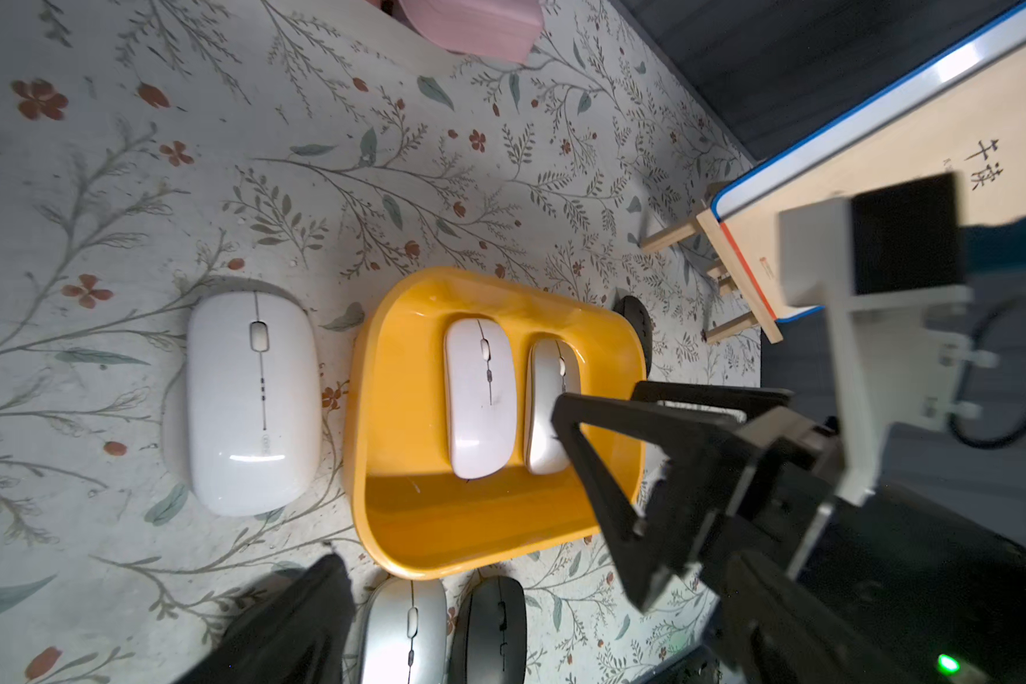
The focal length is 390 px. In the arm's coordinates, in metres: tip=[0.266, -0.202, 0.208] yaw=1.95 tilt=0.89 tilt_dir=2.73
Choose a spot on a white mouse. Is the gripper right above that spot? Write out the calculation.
White mouse: at (253, 387)
Spot straight below the gripper: (362, 484)
Error right in the picture ~ -0.043 m
Error up in the picture ~ 0.044 m
Picture right, in the arm's axes = (cos(yaw), sin(yaw)) = (cos(1.95), sin(1.95)) = (-0.370, 0.929)
Picture up, in the arm's axes = (-sin(yaw), cos(yaw)) = (-0.929, -0.370)
Move = error right * picture right + error up * picture up = -0.043 * (-0.370, 0.929) + 0.044 * (-0.929, -0.370) = (-0.025, -0.056) m
Target = tip + move = (0.266, -0.202) + (-0.025, -0.056) = (0.241, -0.258) m
Distance to move = sqrt((-0.025)**2 + (-0.056)**2) = 0.061 m
Lined up (within 0.02 m)? 0.061 >= 0.02, so no
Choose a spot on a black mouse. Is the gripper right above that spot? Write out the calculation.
Black mouse: at (491, 635)
Spot straight below the gripper: (362, 484)
Error right in the picture ~ 0.109 m
Error up in the picture ~ -0.122 m
Picture right, in the arm's axes = (cos(yaw), sin(yaw)) = (cos(1.95), sin(1.95)) = (-0.370, 0.929)
Picture up, in the arm's axes = (-sin(yaw), cos(yaw)) = (-0.929, -0.370)
Move = error right * picture right + error up * picture up = 0.109 * (-0.370, 0.929) + (-0.122) * (-0.929, -0.370) = (0.073, 0.146) m
Target = tip + move = (0.266, -0.202) + (0.073, 0.146) = (0.339, -0.056) m
Distance to move = sqrt(0.073**2 + 0.146**2) = 0.163 m
Lined up (within 0.02 m)? 0.163 >= 0.02, so no
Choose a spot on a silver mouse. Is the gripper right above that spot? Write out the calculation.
Silver mouse: at (553, 363)
Spot straight below the gripper: (362, 484)
Error right in the picture ~ 0.165 m
Error up in the picture ~ 0.066 m
Picture right, in the arm's axes = (cos(yaw), sin(yaw)) = (cos(1.95), sin(1.95)) = (-0.370, 0.929)
Picture up, in the arm's axes = (-sin(yaw), cos(yaw)) = (-0.929, -0.370)
Move = error right * picture right + error up * picture up = 0.165 * (-0.370, 0.929) + 0.066 * (-0.929, -0.370) = (-0.122, 0.129) m
Target = tip + move = (0.266, -0.202) + (-0.122, 0.129) = (0.144, -0.073) m
Distance to move = sqrt((-0.122)**2 + 0.129**2) = 0.178 m
Lined up (within 0.02 m)? 0.178 >= 0.02, so no
